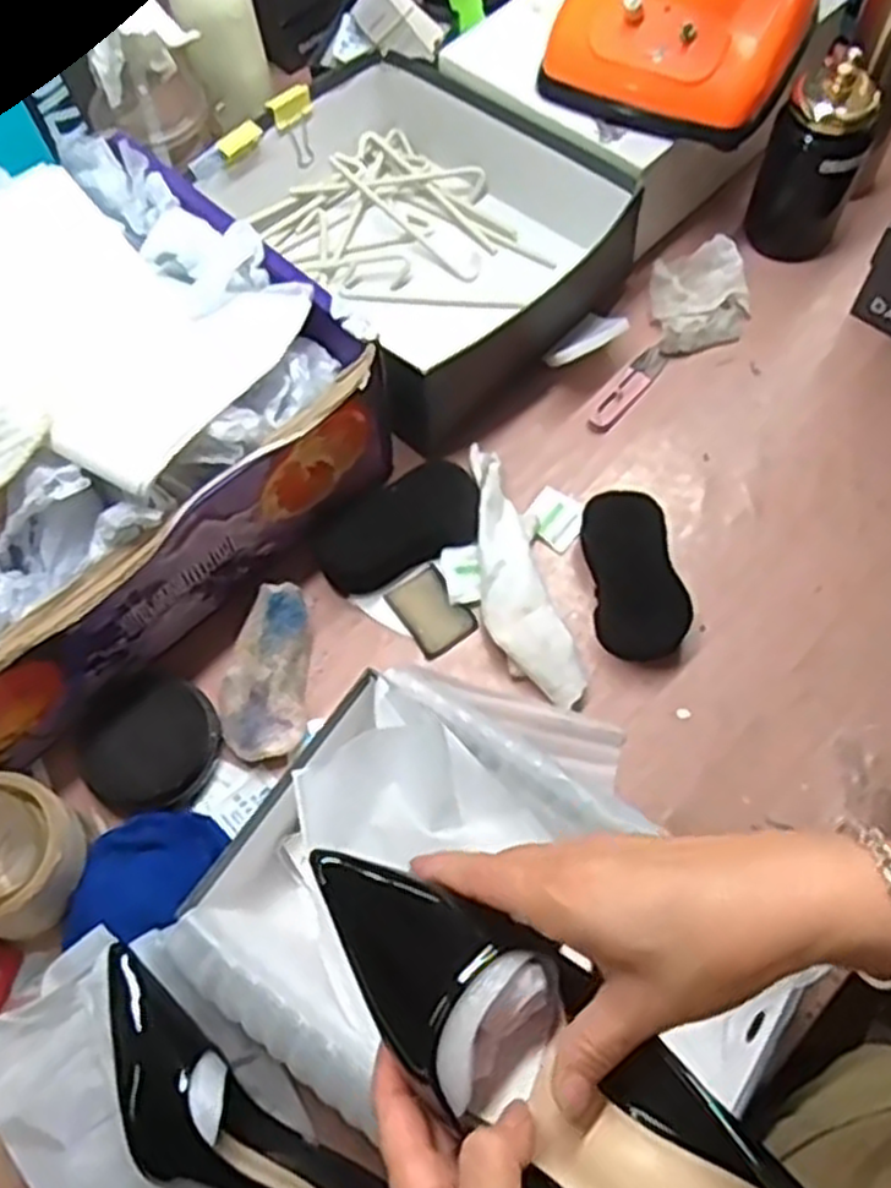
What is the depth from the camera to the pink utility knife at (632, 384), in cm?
76.4
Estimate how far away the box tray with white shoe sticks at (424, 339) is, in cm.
79.8
